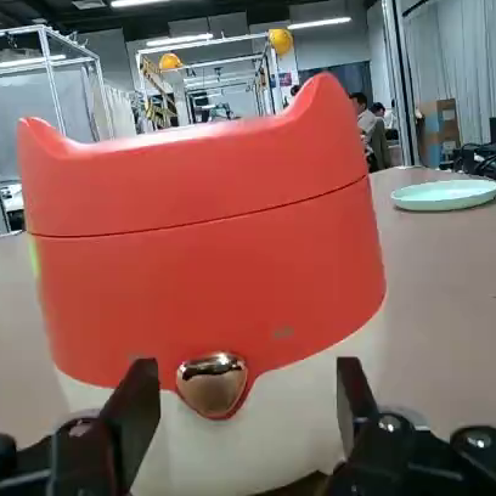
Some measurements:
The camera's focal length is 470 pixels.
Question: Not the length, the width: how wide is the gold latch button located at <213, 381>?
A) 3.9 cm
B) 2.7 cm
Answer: B

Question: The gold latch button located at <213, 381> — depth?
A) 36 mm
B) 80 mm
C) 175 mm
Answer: C

